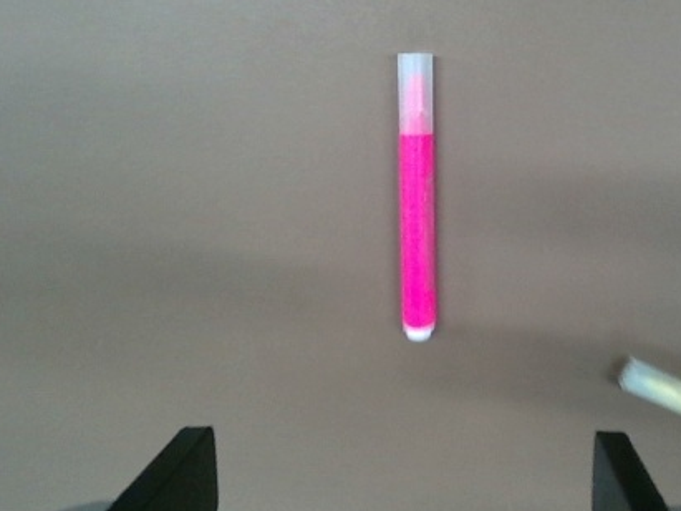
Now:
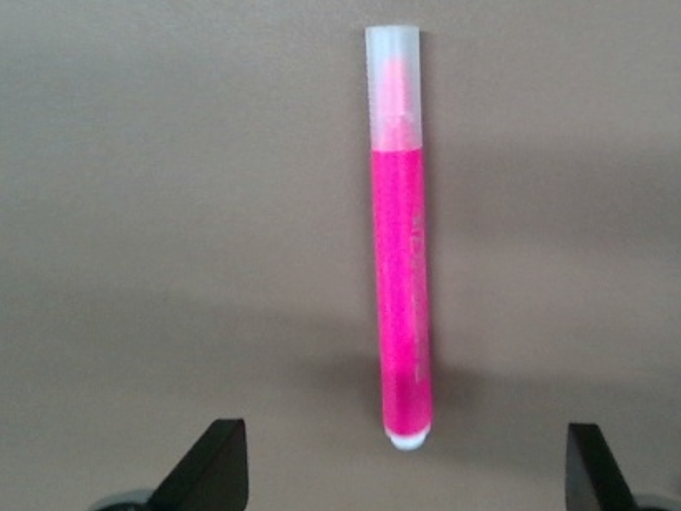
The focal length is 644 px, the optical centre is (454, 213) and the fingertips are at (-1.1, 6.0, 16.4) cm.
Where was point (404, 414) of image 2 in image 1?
[416, 312]
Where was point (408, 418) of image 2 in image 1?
[419, 315]
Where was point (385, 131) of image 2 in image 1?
[409, 129]
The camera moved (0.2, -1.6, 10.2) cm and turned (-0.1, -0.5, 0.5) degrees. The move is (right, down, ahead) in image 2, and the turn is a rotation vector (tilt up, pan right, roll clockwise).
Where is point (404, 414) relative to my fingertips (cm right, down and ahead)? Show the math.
Same point in image 1: (416, 312)
Lens distortion: small
With the camera's turn undone = (416, 312) rotated by (0.1, 0.5, -0.5) degrees = (423, 311)
Disparity in y = 311 - 414 = -103 px
Pixels from centre = 311 - 213 = 98 px
Depth = (focal length × move down - pixels from centre × move ahead) / disparity = (644 × (-1.6) - 98 × 10.2) / (-103) = (-1030.4 - 999.6) / (-103) = -2030 / (-103) = 19.7 cm
Right of the camera = (x - centre x) × depth / focal length = (404 - 454) × 19.7 / 644 = -1.5 cm
Down from the camera = (y - centre y) × depth / focal length = (414 - 213) × 19.7 / 644 = 6.1 cm
From the fingertips = (right, down, depth) - fingertips = (-1.5, 6.1, 19.7) - (-1.1, 6.0, 16.4) = (-0.4, 0.1, 3.3) cm
Is that point where the fingertips would close? no
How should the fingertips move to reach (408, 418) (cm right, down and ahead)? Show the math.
Same point in image 1: (419, 315)
Lens distortion: small
With the camera's turn undone = (419, 315) rotated by (0.1, 0.5, -0.5) degrees = (426, 314)
Disparity in y = 314 - 418 = -104 px
Pixels from centre = 314 - 213 = 101 px
Depth = (focal length × move down - pixels from centre × move ahead) / disparity = (644 × (-1.6) - 101 × 10.2) / (-104) = (-1030.4 - 1030.2) / (-104) = -2060.6 / (-104) = 19.8 cm
Right of the camera = (x - centre x) × depth / focal length = (408 - 454) × 19.8 / 644 = -1.4 cm
Down from the camera = (y - centre y) × depth / focal length = (418 - 213) × 19.8 / 644 = 6.3 cm
From the fingertips = (right, down, depth) - fingertips = (-1.4, 6.3, 19.8) - (-1.1, 6.0, 16.4) = (-0.3, 0.3, 3.4) cm
Is that point where the fingertips would close? no
